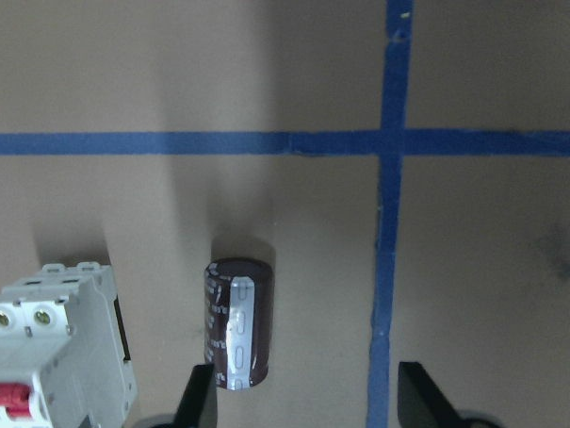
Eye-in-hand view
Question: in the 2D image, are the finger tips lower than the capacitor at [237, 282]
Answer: yes

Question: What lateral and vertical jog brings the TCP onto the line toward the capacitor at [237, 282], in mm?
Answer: 26 millimeters left, 34 millimeters up

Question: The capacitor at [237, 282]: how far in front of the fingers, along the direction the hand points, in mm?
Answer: 19 millimeters

